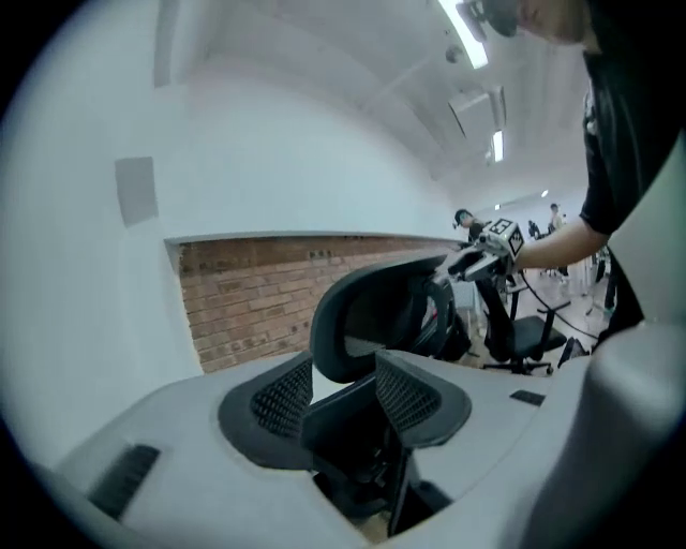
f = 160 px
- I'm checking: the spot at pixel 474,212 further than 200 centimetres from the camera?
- yes
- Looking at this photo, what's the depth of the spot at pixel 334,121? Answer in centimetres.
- I'd say 124.5 centimetres.
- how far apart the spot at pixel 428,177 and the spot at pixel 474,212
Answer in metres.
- Somewhere around 2.252 metres.
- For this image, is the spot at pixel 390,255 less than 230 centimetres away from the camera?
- yes
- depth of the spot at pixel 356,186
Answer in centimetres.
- Approximately 129.4 centimetres.
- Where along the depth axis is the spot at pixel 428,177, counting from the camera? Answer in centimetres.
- I'd estimate 285.7 centimetres.
